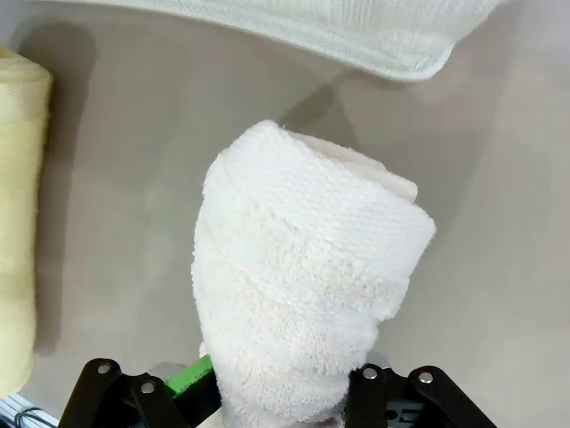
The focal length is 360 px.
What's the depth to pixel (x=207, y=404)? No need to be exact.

roughly 11 centimetres

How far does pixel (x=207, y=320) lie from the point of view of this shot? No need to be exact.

roughly 11 centimetres

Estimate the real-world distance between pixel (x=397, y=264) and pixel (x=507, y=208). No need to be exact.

roughly 10 centimetres

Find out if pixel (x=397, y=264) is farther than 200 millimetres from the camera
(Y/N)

N

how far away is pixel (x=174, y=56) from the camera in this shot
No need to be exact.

roughly 16 centimetres

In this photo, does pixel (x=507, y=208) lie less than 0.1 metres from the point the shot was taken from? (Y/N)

N

